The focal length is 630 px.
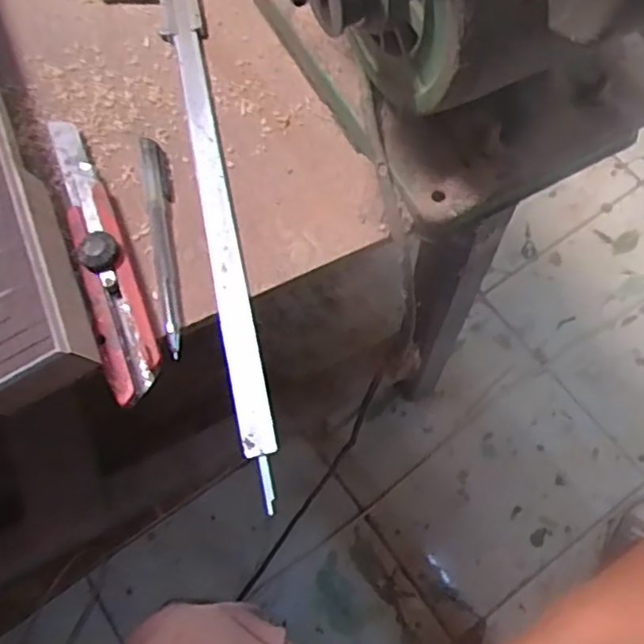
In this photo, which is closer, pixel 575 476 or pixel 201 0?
pixel 201 0

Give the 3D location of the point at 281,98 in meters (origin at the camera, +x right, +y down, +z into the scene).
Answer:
(-0.027, -0.146, 0.408)

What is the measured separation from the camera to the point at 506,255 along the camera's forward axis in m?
1.146

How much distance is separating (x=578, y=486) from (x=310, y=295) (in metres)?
0.540

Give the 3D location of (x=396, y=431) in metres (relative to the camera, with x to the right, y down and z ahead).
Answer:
(0.125, 0.182, 1.043)

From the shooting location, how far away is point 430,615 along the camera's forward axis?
935mm

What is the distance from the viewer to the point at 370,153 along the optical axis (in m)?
0.369

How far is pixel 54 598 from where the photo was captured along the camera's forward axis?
949mm

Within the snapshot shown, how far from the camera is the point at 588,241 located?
45.83 inches

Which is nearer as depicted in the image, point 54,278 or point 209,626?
point 54,278

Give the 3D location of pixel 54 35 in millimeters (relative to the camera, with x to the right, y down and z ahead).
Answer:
(-181, -194, 423)

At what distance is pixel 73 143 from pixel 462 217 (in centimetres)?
24.1

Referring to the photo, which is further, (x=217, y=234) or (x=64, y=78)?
(x=64, y=78)

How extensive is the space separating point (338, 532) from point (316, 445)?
5.48 inches

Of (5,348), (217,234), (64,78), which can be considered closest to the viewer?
(5,348)

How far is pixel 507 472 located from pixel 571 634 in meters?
0.732

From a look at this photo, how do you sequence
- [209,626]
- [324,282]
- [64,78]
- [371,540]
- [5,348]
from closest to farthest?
1. [5,348]
2. [64,78]
3. [209,626]
4. [371,540]
5. [324,282]

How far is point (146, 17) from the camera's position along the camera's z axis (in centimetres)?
43.1

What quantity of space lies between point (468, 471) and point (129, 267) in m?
0.800

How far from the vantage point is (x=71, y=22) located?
1.429 ft

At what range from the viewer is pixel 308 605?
93.9cm

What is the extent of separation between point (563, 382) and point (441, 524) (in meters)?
0.324

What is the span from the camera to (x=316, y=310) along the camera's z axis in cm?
111.6
